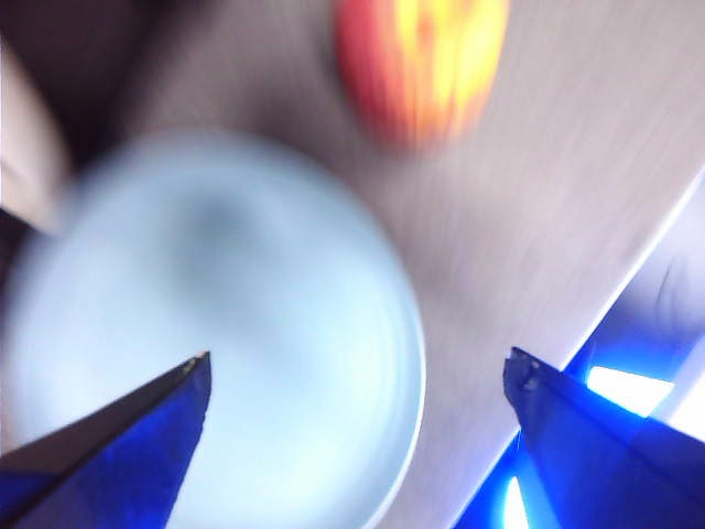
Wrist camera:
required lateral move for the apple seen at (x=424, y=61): Right
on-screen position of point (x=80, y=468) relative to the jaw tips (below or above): Below
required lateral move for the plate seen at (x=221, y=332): Left
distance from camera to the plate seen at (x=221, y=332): 24.5 cm
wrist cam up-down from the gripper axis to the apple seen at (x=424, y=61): Up by 7.7 cm
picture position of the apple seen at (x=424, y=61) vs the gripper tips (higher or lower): Higher
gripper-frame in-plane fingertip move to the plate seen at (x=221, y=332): Left by 6.8 cm, then down by 4.5 cm
